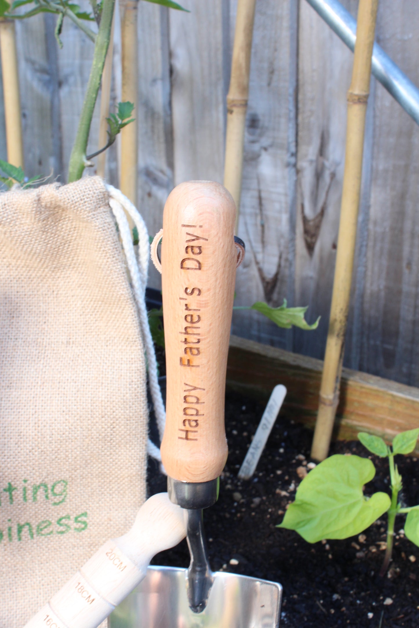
Work out how far the white cotton drawstring cord is from the camera's viewpoint.

approximately 42.8 cm

In this picture, how far from the camera is the plant stem at (391, 517)?

approximately 45.2 cm

Which is the more faraway one, the green leaf at (335, 500) or the wooden trowel handle at (196, 326)?

the green leaf

How far from the camera would you say the point at (387, 216) is?

approximately 60.3 cm

The wooden trowel handle at (196, 326) from the plant stem at (391, 517), distance?

approximately 20.0 cm

Distance of the point at (387, 216) relative to the green leaf at (335, 500)?

approximately 25.5 cm

